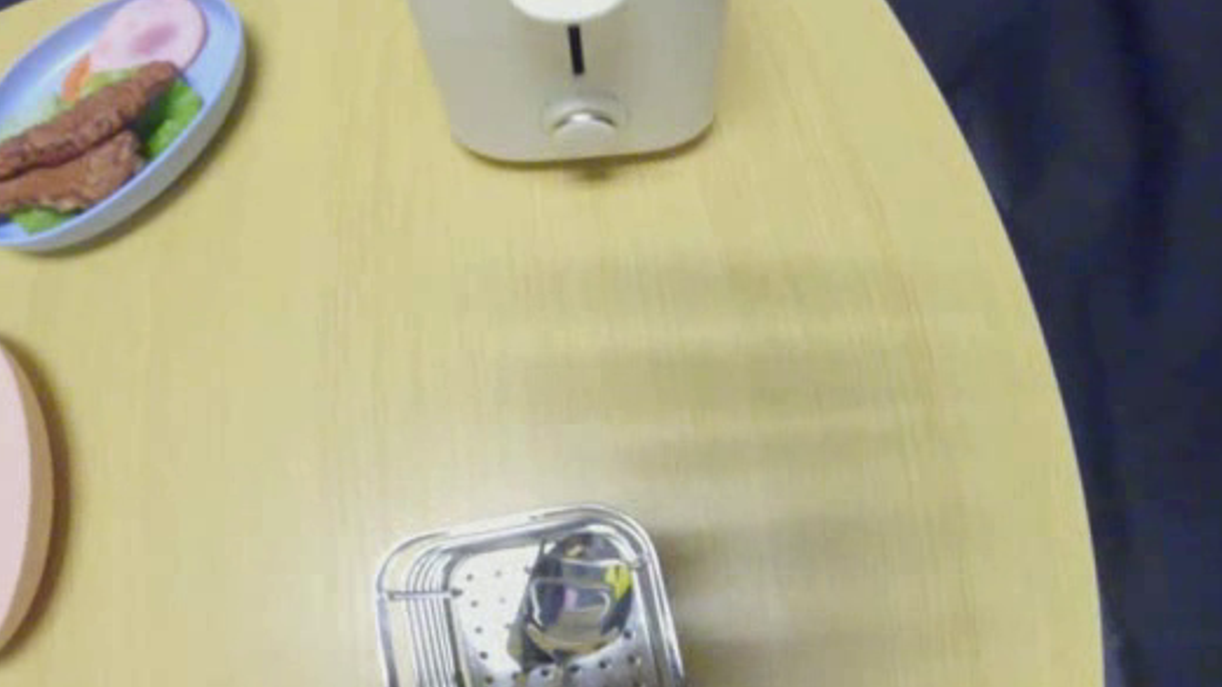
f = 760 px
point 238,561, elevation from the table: 0 mm
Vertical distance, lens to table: 293 mm
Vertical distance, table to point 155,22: 33 mm
